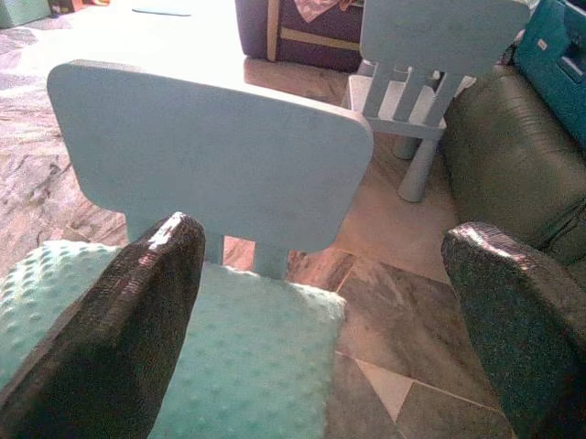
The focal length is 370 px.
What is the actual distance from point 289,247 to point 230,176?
4.79 inches

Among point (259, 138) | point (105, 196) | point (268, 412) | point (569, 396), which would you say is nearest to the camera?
point (569, 396)

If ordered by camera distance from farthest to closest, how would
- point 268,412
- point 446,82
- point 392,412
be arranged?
point 446,82 → point 392,412 → point 268,412

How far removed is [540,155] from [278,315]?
0.712 meters

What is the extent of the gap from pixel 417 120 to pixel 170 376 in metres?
1.143

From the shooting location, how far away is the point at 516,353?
2.90 inches

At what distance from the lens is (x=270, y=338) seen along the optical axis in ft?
1.299

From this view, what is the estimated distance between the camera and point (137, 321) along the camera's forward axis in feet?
0.208

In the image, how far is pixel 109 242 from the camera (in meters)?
1.037

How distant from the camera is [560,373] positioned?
0.062 meters

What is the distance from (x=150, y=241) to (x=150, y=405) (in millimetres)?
32

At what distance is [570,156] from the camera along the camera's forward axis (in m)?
0.755

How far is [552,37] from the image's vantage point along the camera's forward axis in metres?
0.919

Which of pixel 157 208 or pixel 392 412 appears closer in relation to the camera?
pixel 157 208

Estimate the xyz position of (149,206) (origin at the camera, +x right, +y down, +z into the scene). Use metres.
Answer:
(-0.190, -0.012, 0.485)

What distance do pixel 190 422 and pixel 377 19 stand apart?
910 millimetres

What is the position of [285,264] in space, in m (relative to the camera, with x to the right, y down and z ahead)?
(-0.013, 0.067, 0.506)

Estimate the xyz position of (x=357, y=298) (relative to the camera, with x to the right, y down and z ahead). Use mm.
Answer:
(170, 224, 1002)

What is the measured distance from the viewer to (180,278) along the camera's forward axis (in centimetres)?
8.3

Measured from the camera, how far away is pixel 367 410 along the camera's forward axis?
2.672 ft

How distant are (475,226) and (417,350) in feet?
3.036
